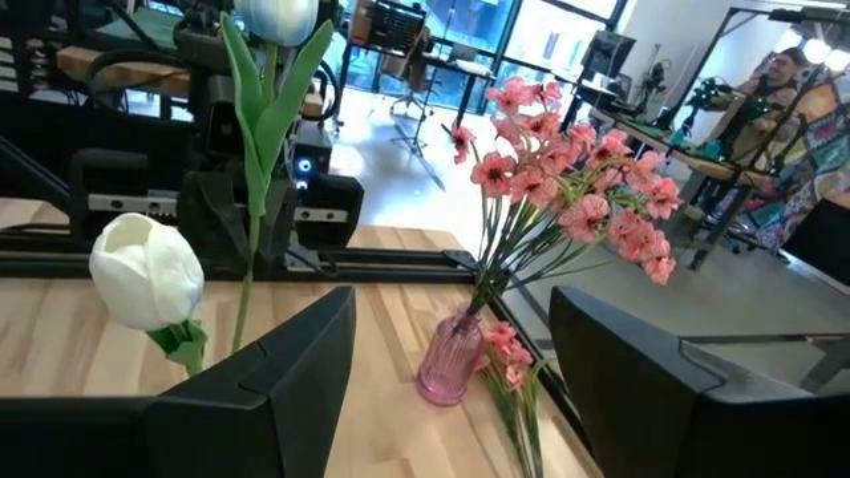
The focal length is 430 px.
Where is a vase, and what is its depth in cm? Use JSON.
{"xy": [446, 369], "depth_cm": 51.0}
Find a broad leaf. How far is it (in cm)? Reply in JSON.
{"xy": [279, 117], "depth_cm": 22.2}
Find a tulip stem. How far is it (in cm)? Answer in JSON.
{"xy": [255, 218], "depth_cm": 24.1}
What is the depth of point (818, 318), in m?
3.24
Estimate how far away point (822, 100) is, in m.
3.46
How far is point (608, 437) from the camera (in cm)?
8.1
